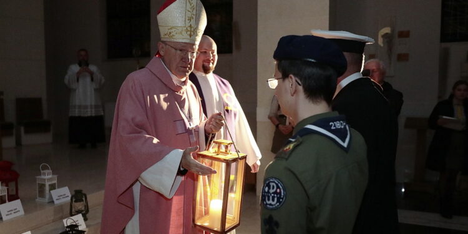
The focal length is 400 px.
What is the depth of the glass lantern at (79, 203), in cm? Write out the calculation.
Edge pixels: (86, 193), (84, 221)
True size ≈ 25.9 cm
Size in pixels = √((86 − 84)² + (221 − 193)²) = 28 px
Depth = focal length × true size / size in pixels = 400 × 25.9 / 28 = 370.0 cm
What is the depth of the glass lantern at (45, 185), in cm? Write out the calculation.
Edge pixels: (46, 163), (46, 202)
True size ≈ 39.9 cm
Size in pixels = 202 − 163 = 39 px
Depth = focal length × true size / size in pixels = 400 × 39.9 / 39 = 409.2 cm
